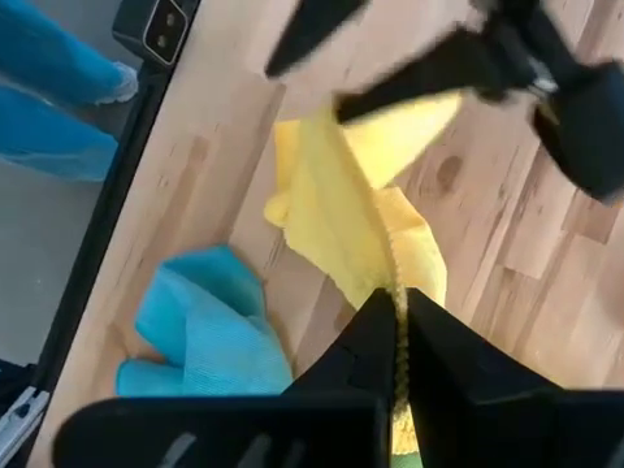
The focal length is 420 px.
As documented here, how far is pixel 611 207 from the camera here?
33.8 cm

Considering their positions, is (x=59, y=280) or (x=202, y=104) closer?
(x=202, y=104)

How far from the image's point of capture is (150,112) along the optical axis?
14.56 inches

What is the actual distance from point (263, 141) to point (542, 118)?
248 mm

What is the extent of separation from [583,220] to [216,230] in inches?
12.46

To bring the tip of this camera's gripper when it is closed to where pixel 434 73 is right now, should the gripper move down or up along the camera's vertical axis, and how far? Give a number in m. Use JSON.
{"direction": "up", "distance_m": 0.079}

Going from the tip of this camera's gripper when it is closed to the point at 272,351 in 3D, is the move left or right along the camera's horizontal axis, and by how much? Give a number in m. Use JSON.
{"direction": "left", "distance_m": 0.053}

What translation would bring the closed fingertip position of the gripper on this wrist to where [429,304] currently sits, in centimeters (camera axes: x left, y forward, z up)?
(-0.3, -1.6, 0.3)

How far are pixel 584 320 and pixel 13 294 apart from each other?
1.347 meters

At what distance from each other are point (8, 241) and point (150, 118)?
1.075 meters

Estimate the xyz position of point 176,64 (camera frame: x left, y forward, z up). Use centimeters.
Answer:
(11.3, 36.9, 14.3)

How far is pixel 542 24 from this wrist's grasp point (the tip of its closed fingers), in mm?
113

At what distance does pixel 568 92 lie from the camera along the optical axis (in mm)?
139

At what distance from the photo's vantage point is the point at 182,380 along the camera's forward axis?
1.170ft

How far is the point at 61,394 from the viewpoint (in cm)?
38.5

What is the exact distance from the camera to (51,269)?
47.09 inches

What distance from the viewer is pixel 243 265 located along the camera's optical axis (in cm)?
36.6

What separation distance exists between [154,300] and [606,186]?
32.3 centimetres

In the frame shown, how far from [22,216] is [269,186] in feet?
3.637

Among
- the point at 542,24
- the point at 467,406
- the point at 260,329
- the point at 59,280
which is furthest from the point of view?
the point at 59,280

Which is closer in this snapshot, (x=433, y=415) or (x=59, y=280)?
(x=433, y=415)

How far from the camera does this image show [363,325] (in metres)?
0.081

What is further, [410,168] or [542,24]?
[410,168]

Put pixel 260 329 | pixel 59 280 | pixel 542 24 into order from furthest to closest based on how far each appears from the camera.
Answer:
pixel 59 280 > pixel 260 329 > pixel 542 24

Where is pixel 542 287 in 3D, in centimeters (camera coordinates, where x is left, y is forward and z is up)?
(-20.1, 34.5, -4.7)

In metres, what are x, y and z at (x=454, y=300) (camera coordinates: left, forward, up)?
(-0.123, 0.352, -0.058)

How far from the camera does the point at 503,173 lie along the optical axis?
346 millimetres
